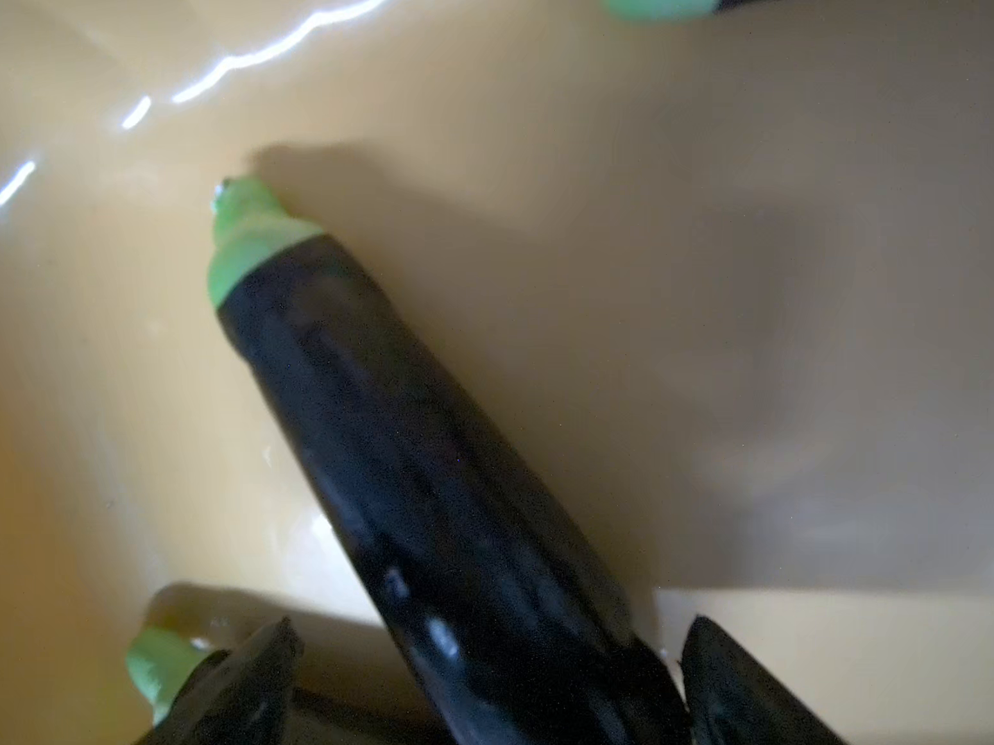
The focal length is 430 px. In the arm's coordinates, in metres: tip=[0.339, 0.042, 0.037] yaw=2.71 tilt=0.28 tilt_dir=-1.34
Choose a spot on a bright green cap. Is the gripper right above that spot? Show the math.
Bright green cap: at (257, 231)
Going straight down, the gripper lands at: (482, 642)
Gap right in the image ≈ -0.047 m
Gap up in the image ≈ 0.081 m
Image right, in the arm's axes = (cos(yaw), sin(yaw)) = (cos(2.71), sin(2.71)) = (-0.908, 0.418)
Image up, in the arm's axes = (-sin(yaw), cos(yaw)) = (-0.418, -0.908)
Move = gap right · image right + gap up · image up = -0.047 · (-0.908, 0.418) + 0.081 · (-0.418, -0.908) = (0.009, -0.093) m
Target = tip + move = (0.339, 0.042) + (0.009, -0.093) = (0.348, -0.051) m
Distance to move = √(0.009² + (-0.093)²) = 0.093 m
Lined up (within 0.02 m)? 0.093 ≥ 0.02, so no
